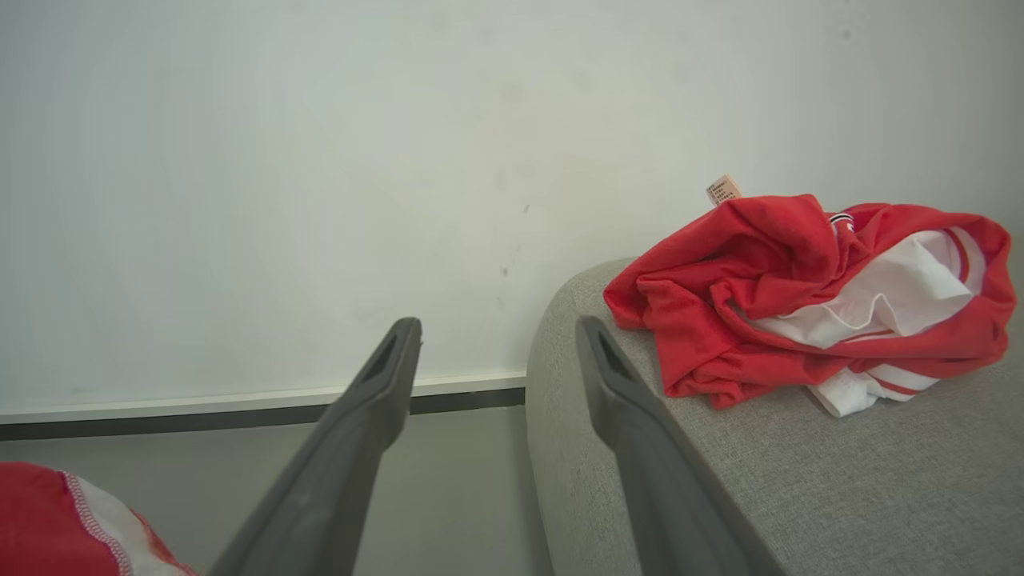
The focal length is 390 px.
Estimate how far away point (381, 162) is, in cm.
44.6
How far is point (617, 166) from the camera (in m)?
0.478
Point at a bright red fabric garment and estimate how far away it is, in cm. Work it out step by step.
Pixel: (762, 261)
Edge pixels: (797, 196), (822, 382)
Apparent size = √((822 - 797)² + (382 - 196)²) = 188 px
True size ≈ 9.5 cm
Depth = focal length × true size / apparent size = 390 × 9.5 / 188 = 19.7 cm
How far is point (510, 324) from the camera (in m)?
0.578
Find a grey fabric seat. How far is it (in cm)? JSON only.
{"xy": [880, 490], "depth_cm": 16.4}
